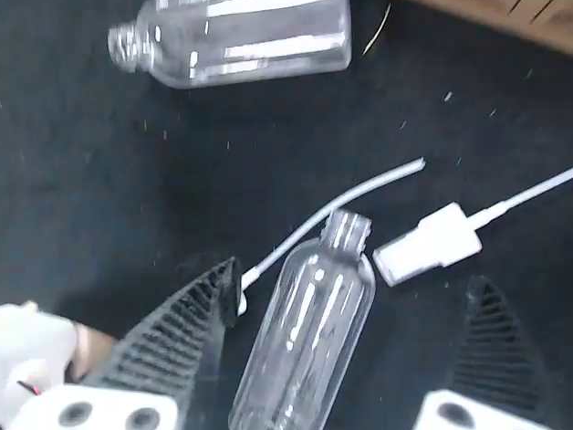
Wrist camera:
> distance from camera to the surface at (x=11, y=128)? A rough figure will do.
23 cm
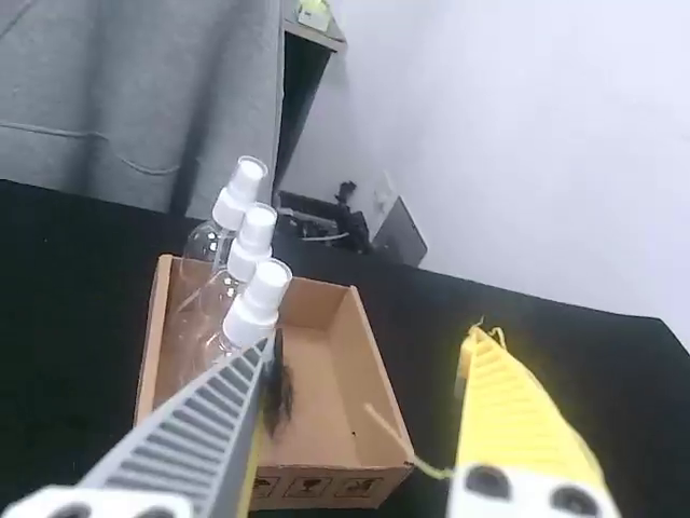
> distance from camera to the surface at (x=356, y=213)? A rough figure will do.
172 cm
